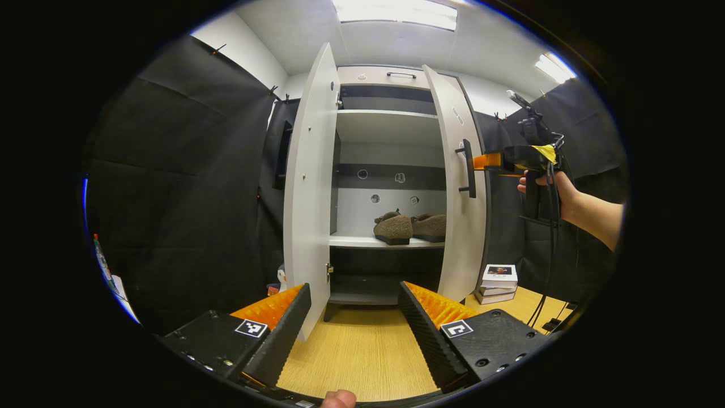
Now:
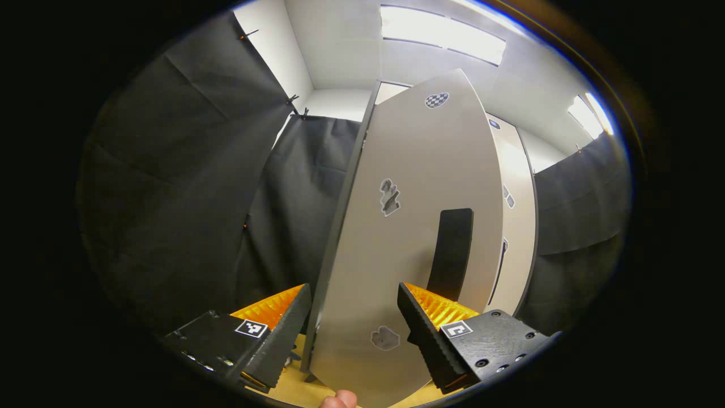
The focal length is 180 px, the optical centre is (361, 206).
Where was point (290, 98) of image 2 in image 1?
[271, 90]
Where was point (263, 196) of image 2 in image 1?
[268, 171]
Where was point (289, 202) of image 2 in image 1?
hidden
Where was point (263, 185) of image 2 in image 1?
[266, 163]
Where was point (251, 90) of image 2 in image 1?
[237, 90]
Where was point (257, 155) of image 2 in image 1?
[256, 140]
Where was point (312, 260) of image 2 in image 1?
hidden
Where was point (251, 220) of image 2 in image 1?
[263, 192]
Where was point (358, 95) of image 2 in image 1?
hidden
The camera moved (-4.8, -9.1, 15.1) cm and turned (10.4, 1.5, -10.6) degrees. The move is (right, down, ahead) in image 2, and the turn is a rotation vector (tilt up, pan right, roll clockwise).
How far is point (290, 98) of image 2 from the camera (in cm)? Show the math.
Same point in image 1: (271, 90)
Lens distortion: too large to triangulate
Estimated depth ≈ 78.6 cm
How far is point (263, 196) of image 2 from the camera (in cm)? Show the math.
Same point in image 1: (268, 171)
Lens distortion: too large to triangulate
Estimated depth ≈ 70.1 cm
